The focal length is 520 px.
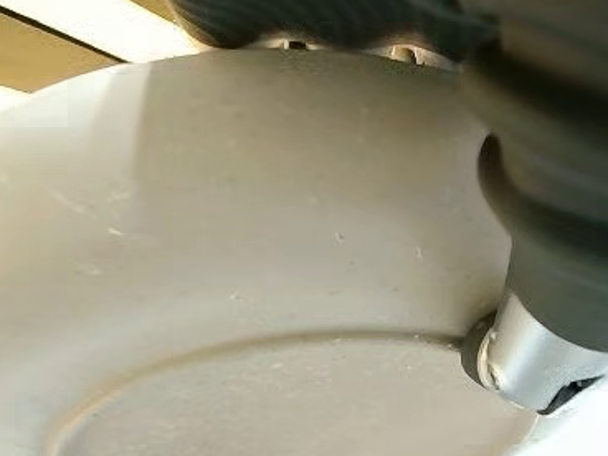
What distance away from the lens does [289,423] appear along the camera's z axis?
13.8 centimetres

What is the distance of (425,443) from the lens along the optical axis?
164 mm

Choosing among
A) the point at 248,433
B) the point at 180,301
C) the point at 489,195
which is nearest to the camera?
the point at 489,195

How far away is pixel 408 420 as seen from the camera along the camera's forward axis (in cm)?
14.7

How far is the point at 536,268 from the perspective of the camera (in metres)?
0.074

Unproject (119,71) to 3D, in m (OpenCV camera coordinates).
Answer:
(-0.031, -0.027, 0.102)

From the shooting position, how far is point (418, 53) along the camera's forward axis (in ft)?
0.354

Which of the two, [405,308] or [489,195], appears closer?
[489,195]

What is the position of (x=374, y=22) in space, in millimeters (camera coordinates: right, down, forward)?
(12, -33, 87)

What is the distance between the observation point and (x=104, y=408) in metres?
0.120

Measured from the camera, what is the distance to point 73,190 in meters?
0.100

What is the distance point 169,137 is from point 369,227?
0.123 feet

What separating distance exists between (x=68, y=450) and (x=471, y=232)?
109mm

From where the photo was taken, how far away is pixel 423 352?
0.373 feet

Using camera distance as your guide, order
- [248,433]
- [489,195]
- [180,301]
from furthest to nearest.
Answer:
1. [248,433]
2. [180,301]
3. [489,195]

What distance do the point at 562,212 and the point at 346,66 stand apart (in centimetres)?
5.1

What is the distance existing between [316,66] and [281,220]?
2.8cm

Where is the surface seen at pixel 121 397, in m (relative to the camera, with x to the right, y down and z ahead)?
(-0.039, 0.037, 0.116)

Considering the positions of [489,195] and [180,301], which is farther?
[180,301]

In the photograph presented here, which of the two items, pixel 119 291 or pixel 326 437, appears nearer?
pixel 119 291

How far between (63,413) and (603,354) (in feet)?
0.368

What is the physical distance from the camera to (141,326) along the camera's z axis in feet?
0.340
